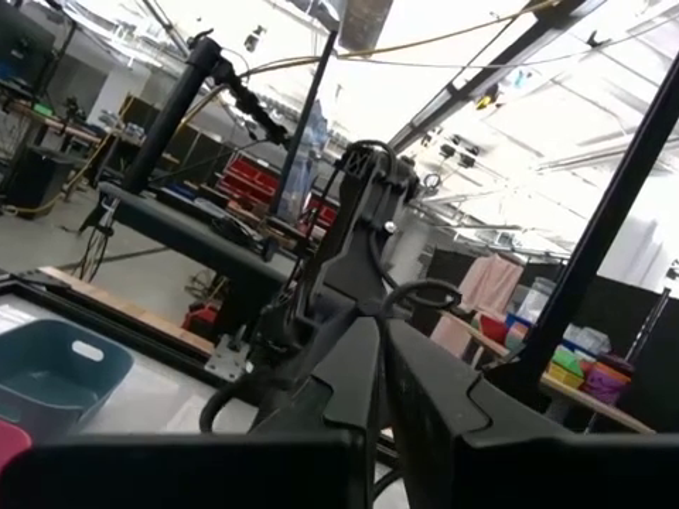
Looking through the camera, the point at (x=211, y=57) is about 103 cm away.
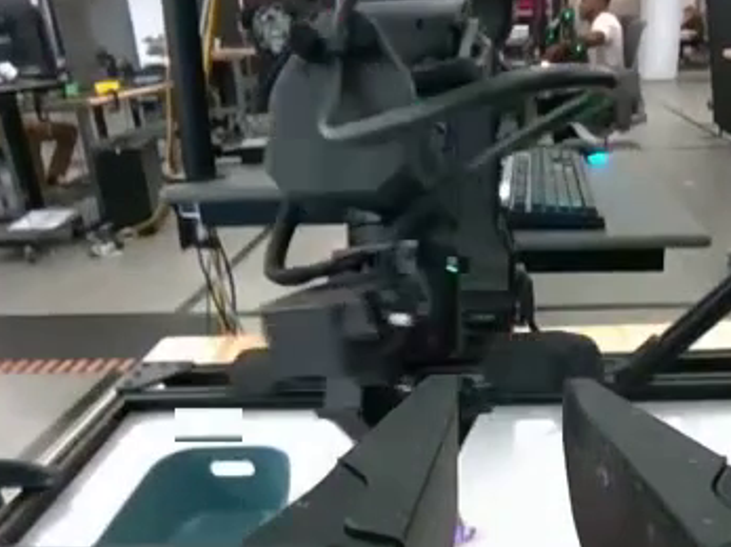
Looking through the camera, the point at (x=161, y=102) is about 534 cm away.
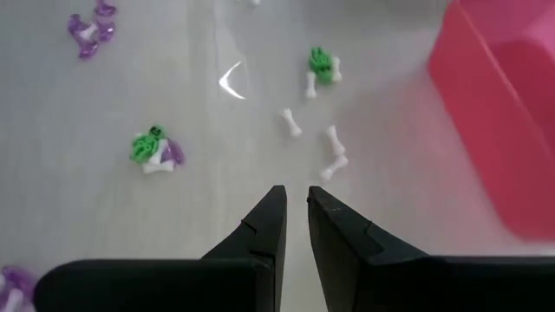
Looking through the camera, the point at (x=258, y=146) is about 23 cm away.
